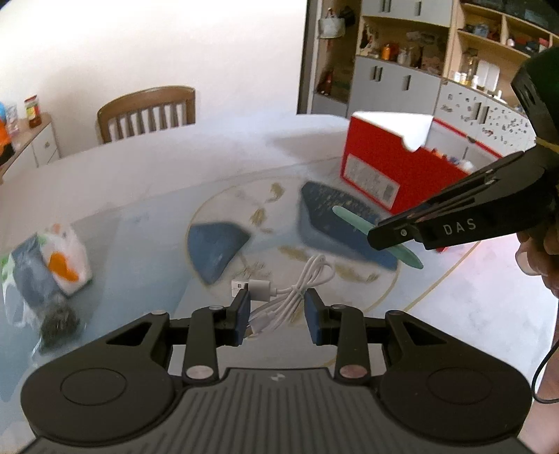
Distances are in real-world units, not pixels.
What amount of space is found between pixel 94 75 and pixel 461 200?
4.169ft

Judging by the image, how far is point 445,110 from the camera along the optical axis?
1.587m

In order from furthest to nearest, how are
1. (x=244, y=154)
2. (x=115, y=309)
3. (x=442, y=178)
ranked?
(x=244, y=154) > (x=442, y=178) > (x=115, y=309)

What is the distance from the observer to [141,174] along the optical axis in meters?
0.384

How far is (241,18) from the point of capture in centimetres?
91.6

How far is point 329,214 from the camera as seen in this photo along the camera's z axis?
1.086ft

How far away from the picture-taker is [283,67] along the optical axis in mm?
1194

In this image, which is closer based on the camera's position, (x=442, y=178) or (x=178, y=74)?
(x=442, y=178)

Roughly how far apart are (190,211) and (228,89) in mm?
1074

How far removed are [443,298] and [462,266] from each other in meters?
0.074

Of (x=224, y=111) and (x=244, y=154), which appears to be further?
(x=224, y=111)

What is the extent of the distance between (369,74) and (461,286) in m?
2.565

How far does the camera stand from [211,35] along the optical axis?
91.6 cm

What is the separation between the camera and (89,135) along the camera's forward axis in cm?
90.3

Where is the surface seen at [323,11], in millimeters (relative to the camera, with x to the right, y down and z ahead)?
(554, -2621, 2220)

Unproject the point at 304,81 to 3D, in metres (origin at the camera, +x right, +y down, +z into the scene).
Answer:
(0.352, -1.912, 2.890)

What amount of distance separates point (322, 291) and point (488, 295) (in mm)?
216

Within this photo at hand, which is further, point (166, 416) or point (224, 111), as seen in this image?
point (224, 111)

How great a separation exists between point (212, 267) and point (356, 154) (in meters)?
0.262

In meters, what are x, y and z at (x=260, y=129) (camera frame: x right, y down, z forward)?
(-0.038, -0.239, 0.571)

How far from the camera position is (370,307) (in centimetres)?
22.2

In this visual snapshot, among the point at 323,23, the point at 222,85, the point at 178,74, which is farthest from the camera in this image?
the point at 323,23

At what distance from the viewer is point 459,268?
0.267 meters
